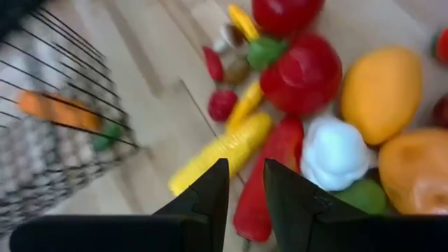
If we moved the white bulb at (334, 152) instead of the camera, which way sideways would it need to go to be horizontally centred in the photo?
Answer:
left
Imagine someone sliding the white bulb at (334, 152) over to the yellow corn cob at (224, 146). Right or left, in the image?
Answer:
left
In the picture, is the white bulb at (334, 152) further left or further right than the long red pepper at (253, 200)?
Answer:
right
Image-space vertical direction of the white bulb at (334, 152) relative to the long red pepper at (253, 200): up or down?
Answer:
up
